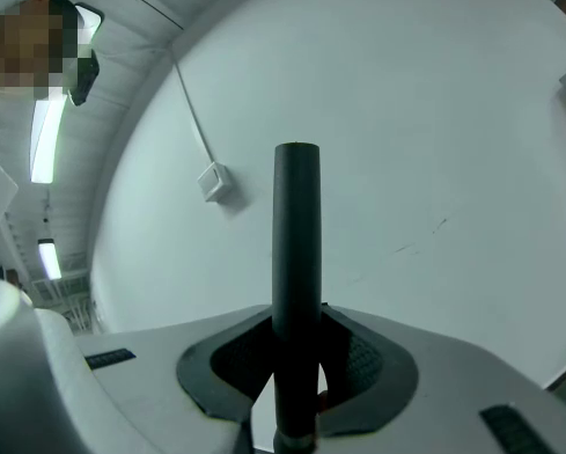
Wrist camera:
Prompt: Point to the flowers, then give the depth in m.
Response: This photo doesn't show any flowers.

Prompt: Give the pixel coordinates of the black nozzle tube.
Response: <295, 240>

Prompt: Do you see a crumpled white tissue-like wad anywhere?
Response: No

